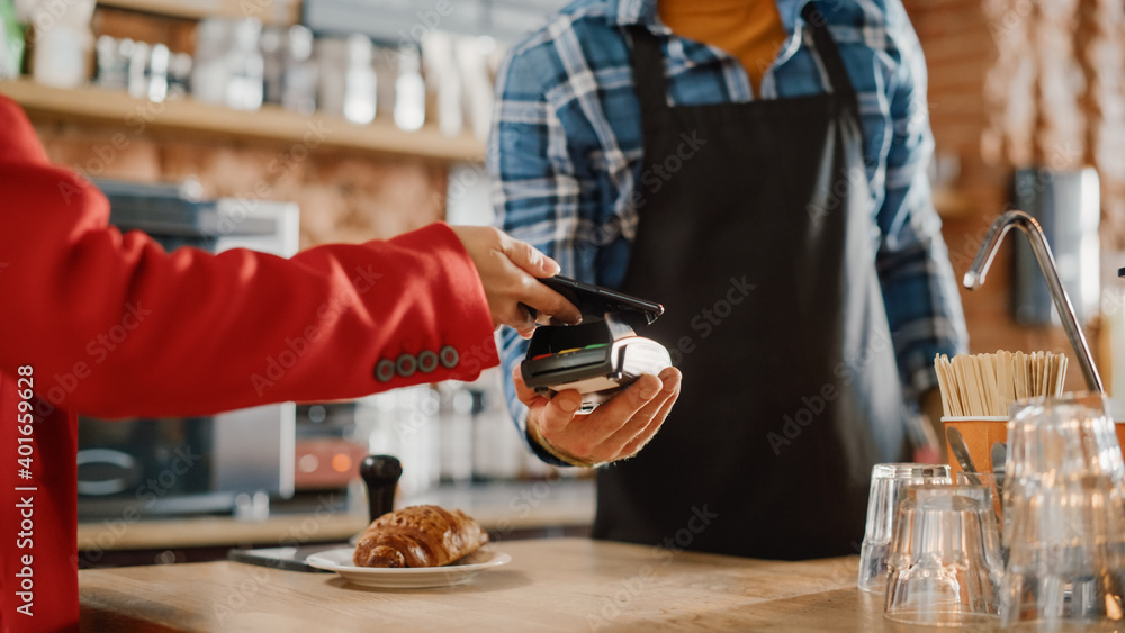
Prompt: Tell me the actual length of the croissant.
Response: Roughly 0.12 metres at its longest.

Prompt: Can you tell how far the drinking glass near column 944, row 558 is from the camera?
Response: It's 1.24 metres away.

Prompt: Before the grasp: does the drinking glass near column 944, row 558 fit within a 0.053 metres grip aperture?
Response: No

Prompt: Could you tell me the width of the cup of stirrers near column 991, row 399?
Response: About 0.08 metres across.

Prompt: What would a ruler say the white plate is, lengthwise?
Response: Around 0.19 metres, longest side.

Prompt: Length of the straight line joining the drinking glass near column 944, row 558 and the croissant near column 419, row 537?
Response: It comes to 0.48 metres.

